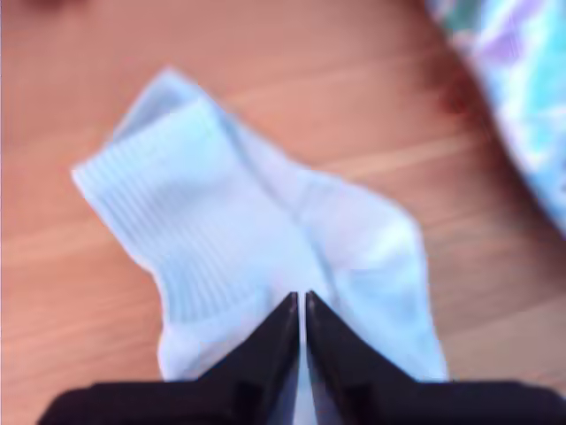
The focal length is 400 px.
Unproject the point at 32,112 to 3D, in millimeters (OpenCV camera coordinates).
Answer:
(-135, -55, 211)

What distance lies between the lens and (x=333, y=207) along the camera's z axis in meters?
0.201

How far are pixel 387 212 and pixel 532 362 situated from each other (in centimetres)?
10.2

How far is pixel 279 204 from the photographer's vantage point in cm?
19.8

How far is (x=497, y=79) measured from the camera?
0.205 meters

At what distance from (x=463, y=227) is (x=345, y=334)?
0.451ft

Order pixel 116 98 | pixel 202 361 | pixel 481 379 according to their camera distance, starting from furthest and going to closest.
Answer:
pixel 116 98
pixel 481 379
pixel 202 361

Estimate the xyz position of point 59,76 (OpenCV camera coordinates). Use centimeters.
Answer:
(-12.4, -7.6, 21.6)

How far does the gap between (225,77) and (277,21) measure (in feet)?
0.154

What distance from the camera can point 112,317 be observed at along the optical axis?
190 millimetres

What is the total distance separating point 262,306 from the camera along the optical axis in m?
0.181

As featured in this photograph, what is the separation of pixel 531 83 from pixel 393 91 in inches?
2.81

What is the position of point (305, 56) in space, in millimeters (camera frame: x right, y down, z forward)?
(9, -92, 229)

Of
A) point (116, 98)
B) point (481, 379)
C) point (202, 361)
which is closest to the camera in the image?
point (202, 361)

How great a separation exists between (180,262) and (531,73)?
0.680ft

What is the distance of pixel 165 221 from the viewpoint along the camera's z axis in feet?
0.619

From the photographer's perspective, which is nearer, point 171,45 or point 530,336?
point 530,336

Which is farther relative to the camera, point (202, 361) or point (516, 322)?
point (516, 322)

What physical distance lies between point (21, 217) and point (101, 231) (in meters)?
0.039

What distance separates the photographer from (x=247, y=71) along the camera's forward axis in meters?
0.224

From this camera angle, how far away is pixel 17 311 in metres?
0.188

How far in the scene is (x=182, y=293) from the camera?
180 mm

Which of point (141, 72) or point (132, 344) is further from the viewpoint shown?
point (141, 72)
